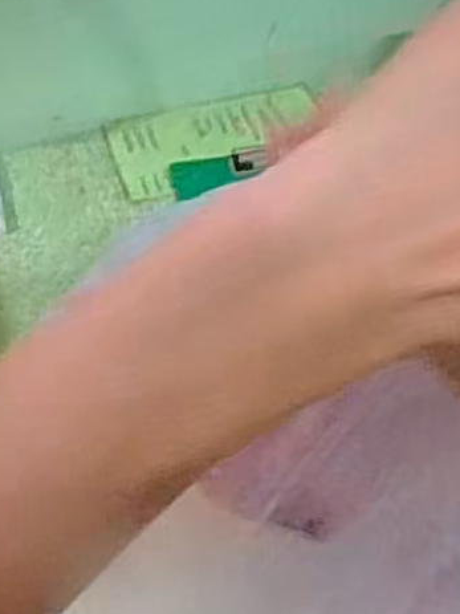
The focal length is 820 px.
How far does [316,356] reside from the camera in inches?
6.97

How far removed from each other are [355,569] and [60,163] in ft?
1.40

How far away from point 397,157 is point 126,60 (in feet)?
1.97

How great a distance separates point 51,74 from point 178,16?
0.12 meters

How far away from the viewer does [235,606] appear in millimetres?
466

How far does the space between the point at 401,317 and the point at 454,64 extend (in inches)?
2.05

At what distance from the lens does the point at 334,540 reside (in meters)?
0.48

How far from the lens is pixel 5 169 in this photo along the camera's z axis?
0.70 metres

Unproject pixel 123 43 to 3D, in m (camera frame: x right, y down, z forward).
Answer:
(-0.094, -0.231, 0.720)

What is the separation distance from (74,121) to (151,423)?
62.2 centimetres

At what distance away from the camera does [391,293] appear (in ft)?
0.56

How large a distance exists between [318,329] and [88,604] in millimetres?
338

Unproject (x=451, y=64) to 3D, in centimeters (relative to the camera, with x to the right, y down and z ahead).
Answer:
(4.4, -4.9, 17.4)

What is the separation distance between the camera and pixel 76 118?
0.75 meters

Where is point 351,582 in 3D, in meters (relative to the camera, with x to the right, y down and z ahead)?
(0.069, 0.159, 0.475)

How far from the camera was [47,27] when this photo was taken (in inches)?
27.47

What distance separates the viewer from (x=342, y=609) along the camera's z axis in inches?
18.52

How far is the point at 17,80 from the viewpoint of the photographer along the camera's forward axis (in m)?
0.72
